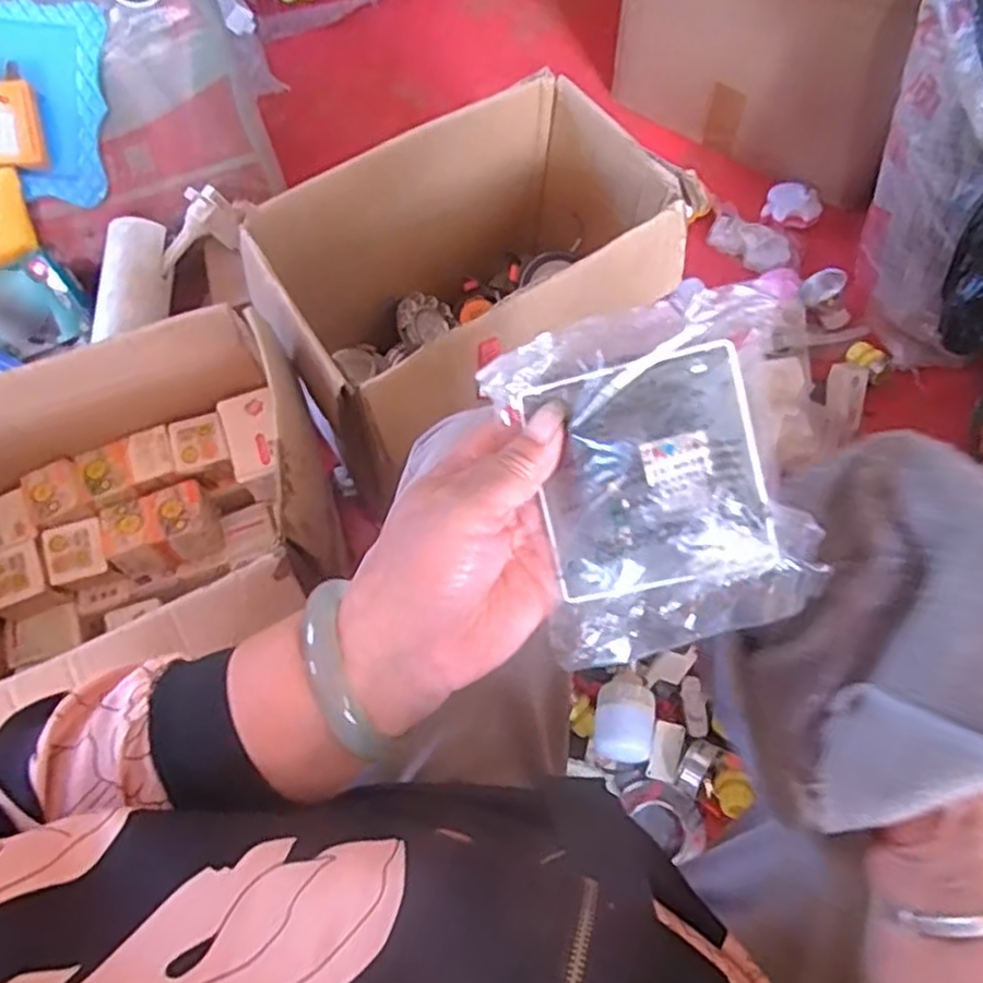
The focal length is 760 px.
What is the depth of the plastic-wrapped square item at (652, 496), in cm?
28.7
